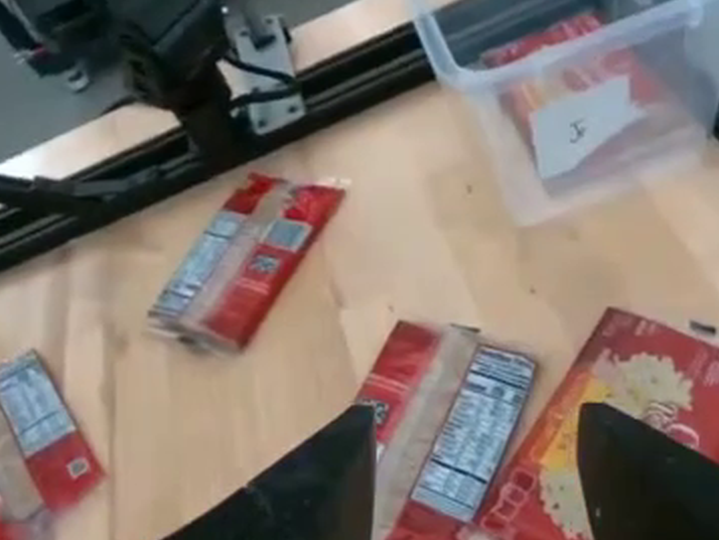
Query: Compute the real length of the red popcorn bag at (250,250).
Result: 16 centimetres
